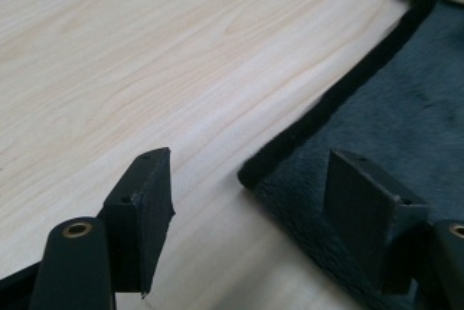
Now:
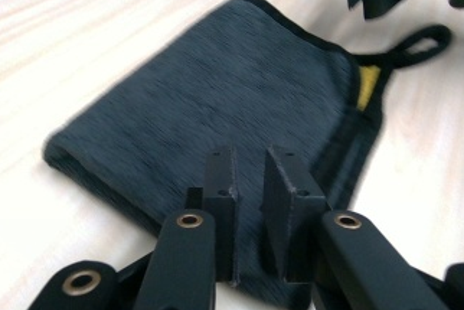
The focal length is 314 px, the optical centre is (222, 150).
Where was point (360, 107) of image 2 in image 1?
out of view
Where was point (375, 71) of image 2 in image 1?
out of view
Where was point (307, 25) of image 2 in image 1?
out of view
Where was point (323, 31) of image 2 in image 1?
out of view
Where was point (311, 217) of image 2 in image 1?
on the gripper
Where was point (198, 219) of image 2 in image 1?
on the gripper
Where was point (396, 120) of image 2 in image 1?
out of view
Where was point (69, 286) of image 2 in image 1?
on the gripper
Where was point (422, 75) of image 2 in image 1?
out of view
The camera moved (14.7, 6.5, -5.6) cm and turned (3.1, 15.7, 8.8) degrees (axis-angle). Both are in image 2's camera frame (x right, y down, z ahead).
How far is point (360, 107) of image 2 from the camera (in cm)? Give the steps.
In image 1: out of view, so can't triangulate
Estimated depth ≈ 22.5 cm
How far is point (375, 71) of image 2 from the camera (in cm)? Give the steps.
In image 1: out of view, so can't triangulate
Estimated depth ≈ 26.5 cm
